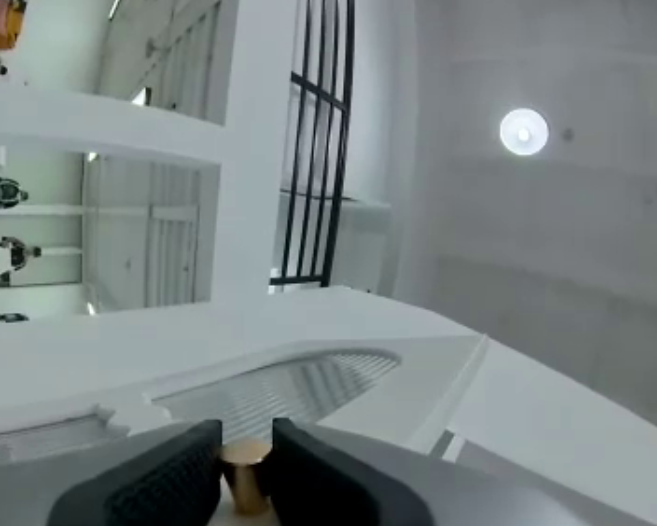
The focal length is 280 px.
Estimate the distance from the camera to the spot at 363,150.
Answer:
About 3.37 m.
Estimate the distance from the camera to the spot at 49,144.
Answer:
About 0.78 m.
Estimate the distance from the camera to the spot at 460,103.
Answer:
About 3.75 m.
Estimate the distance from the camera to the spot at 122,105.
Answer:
About 0.93 m.
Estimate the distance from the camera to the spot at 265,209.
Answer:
About 1.68 m.
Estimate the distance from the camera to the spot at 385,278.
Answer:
About 3.82 m.
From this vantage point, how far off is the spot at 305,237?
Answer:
About 2.32 m.
